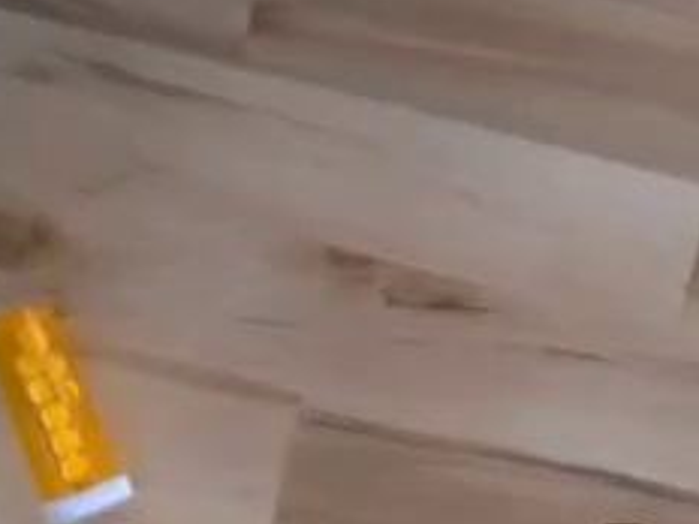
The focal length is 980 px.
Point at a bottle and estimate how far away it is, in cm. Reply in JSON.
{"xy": [46, 411], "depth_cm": 28.2}
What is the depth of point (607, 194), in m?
0.285
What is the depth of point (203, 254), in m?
0.290
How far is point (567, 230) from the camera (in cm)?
28.6
